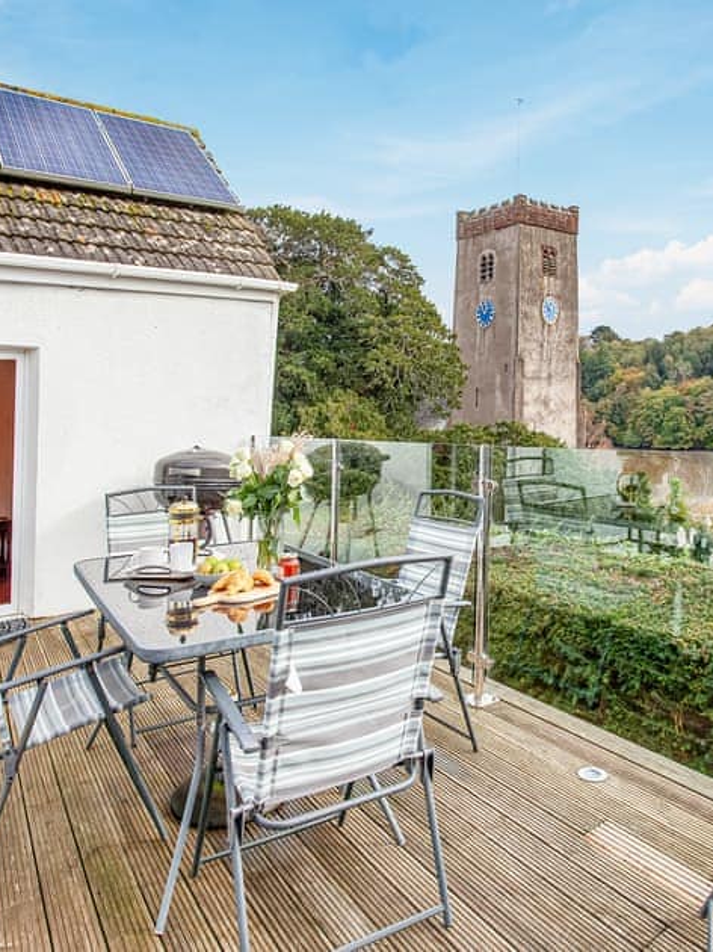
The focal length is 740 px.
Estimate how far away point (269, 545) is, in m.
3.471
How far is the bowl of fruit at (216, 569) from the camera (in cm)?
340.6
